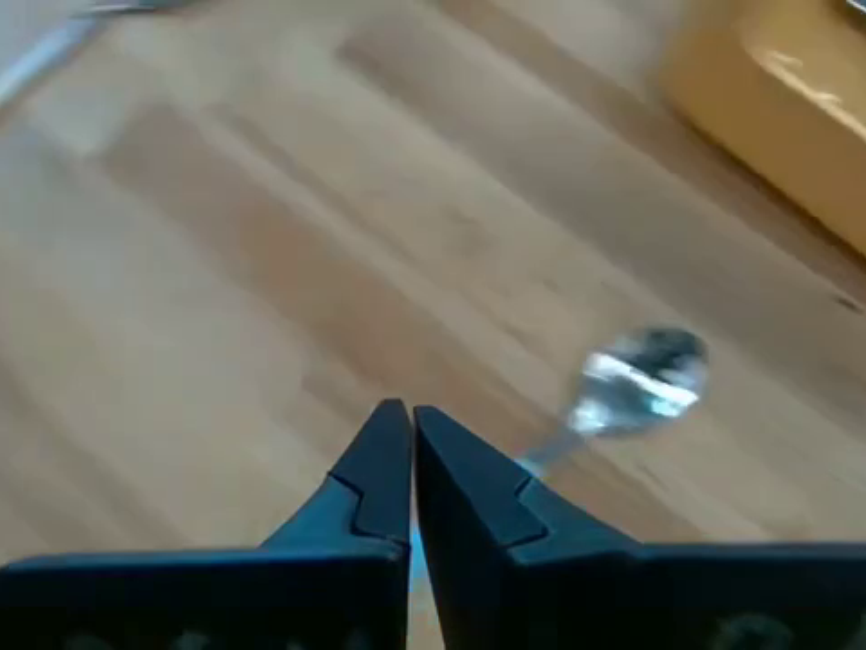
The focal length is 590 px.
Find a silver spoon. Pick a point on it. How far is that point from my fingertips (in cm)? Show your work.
Where the fingertips would meet: at (424, 425), depth ≈ 10.9 cm
Silver spoon: at (641, 378), depth ≈ 20.3 cm
Ahead = object depth - fingertip depth = 20.3 - 10.9 = 9.4 cm
Right of the fingertips ≈ 8.5 cm
Down from the fingertips ≈ 0.0 cm
Straight-line distance = sqrt(ahead^2 + right^2 + down^2) = sqrt(9.4^2 + 8.5^2 + 0.0^2) = 12.7 cm
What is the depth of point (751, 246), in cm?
21.2
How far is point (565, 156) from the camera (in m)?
0.22
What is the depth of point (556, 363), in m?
0.20
